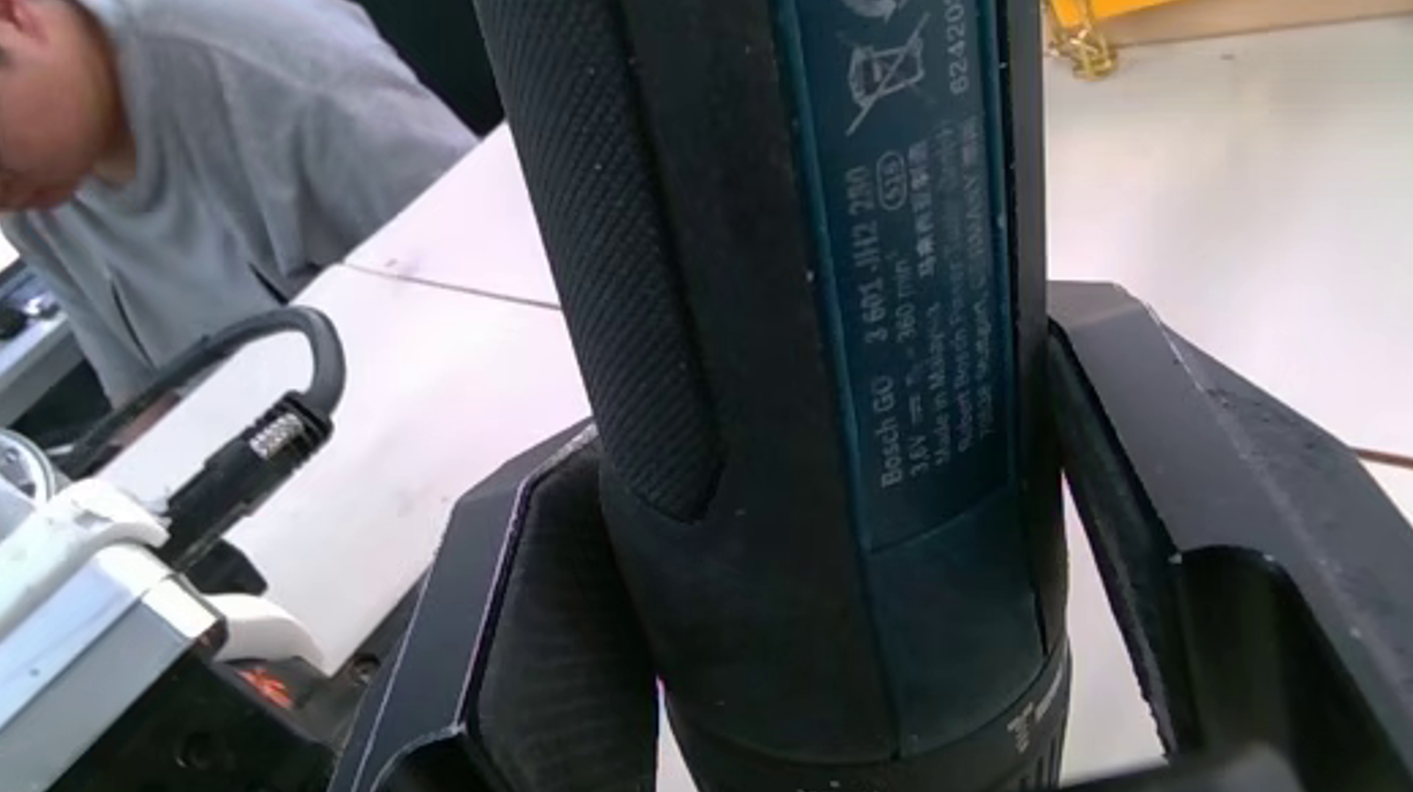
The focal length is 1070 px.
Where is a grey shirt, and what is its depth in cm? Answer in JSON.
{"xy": [284, 126], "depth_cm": 87.7}
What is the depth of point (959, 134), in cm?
6.1
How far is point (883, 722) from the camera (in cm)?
7.6
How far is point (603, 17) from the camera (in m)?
0.055
